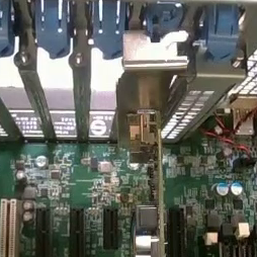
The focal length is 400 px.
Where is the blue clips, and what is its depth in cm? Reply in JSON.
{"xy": [54, 25], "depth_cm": 13.7}
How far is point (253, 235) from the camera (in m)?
0.241
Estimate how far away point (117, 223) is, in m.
0.246
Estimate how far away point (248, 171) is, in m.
0.262
